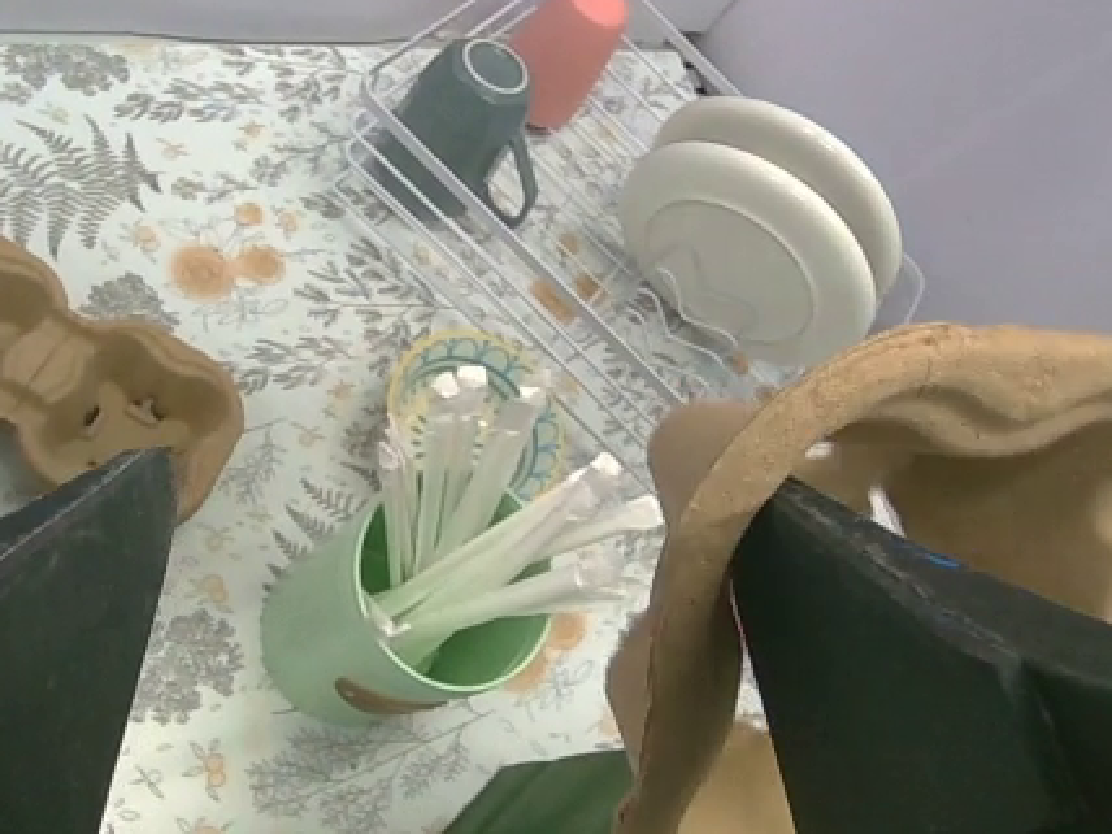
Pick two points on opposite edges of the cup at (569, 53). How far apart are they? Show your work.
Actual size ~ 7.0 cm
Opposite edges: (526, 24), (601, 75)
Size in pixels = sqrt((601 - 526)**2 + (75 - 24)**2) = 91 px
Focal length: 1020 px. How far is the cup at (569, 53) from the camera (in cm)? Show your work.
Distance from the camera = focal length * actual size / size in pixels = 1020 * 7.0 / 91 = 78.5 cm
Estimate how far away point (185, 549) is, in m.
0.579
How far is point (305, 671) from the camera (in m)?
0.525
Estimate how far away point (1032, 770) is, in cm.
7.0
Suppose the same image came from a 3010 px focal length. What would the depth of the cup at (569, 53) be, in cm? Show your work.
Distance from the camera = focal length * actual size / size in pixels = 3010 * 7.0 / 91 = 231.5 cm
